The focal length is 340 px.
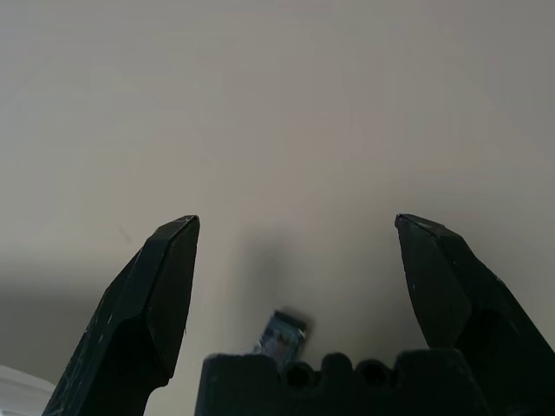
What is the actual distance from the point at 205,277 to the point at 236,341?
0.034m

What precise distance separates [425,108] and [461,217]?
0.067 meters

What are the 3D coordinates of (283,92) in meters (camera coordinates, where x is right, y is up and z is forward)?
(0.007, 0.071, 0.210)

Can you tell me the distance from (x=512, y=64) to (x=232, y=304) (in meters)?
0.206

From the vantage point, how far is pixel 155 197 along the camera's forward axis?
19.0cm

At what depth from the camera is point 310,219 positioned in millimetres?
171

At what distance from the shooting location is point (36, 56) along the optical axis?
25.9 centimetres

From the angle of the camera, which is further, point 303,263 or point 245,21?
point 245,21

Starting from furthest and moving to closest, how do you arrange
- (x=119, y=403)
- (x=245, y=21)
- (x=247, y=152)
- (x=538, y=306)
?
(x=245, y=21) → (x=247, y=152) → (x=538, y=306) → (x=119, y=403)

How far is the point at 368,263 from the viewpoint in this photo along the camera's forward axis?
0.158 metres

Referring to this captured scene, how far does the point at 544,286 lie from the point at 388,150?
92mm

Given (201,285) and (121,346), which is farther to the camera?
(201,285)

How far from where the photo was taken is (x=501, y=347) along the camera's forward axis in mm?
73

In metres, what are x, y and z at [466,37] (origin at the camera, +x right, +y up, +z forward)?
(0.120, 0.105, 0.208)

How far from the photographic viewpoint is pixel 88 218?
19.0cm

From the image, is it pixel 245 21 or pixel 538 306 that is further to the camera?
pixel 245 21

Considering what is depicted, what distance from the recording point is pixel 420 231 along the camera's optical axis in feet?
0.340

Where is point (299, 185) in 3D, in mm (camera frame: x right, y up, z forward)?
(14, 12, 180)

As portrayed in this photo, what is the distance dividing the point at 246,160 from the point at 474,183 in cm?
11.8

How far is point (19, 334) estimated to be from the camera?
0.165 metres

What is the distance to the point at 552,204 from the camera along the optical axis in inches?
6.18

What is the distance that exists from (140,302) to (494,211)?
6.27 inches

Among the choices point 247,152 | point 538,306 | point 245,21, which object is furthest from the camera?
point 245,21
